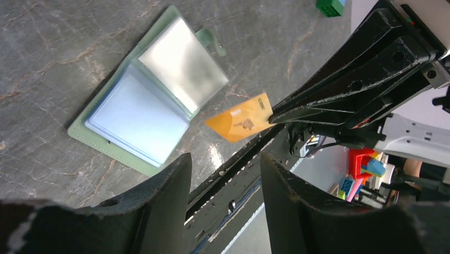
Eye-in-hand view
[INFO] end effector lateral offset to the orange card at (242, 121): 0.013 meters to the right
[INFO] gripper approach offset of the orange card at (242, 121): 0.038 meters
